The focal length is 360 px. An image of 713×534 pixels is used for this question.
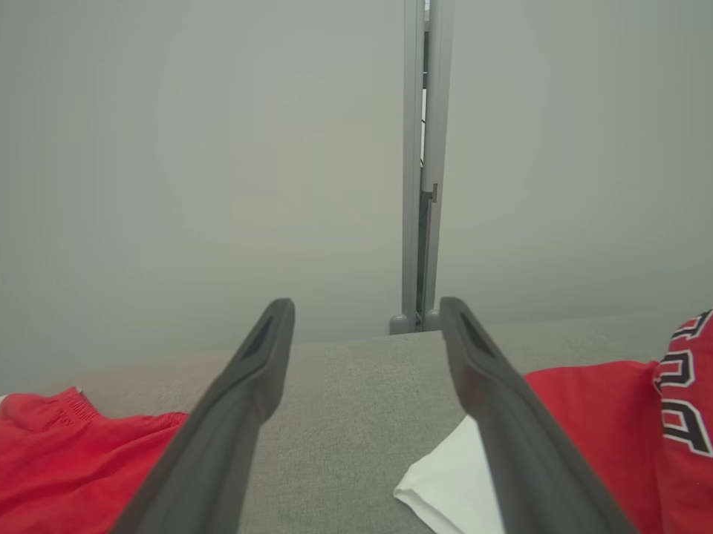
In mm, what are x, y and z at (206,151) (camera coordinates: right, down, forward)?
(-251, -194, 628)

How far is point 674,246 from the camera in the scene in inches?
28.77

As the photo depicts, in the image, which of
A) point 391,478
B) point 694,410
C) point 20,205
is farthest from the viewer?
point 20,205

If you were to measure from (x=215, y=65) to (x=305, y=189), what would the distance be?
0.231 metres

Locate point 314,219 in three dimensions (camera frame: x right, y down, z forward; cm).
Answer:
(-7.7, -8.7, 68.1)

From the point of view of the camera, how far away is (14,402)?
1.004 ft

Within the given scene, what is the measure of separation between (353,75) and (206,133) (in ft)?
0.849

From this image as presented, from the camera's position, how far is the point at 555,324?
475 mm

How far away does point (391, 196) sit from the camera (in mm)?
671

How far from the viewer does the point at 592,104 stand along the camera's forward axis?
24.63 inches

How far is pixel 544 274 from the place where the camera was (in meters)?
0.751

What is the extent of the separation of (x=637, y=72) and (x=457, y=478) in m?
0.734

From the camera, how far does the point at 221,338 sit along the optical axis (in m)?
0.769

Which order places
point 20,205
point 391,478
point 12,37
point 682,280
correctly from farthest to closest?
point 682,280, point 20,205, point 12,37, point 391,478

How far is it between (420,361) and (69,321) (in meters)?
0.732

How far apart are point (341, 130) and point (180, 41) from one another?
0.891 feet

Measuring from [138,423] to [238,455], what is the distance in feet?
0.895

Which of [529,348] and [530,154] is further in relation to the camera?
[530,154]

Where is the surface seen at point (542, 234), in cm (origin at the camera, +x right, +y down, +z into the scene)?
(37.4, -6.5, 71.8)

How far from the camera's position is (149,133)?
0.612m

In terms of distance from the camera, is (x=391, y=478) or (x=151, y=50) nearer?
(x=391, y=478)

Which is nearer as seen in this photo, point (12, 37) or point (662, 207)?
point (12, 37)

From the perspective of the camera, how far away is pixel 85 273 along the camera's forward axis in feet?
2.298
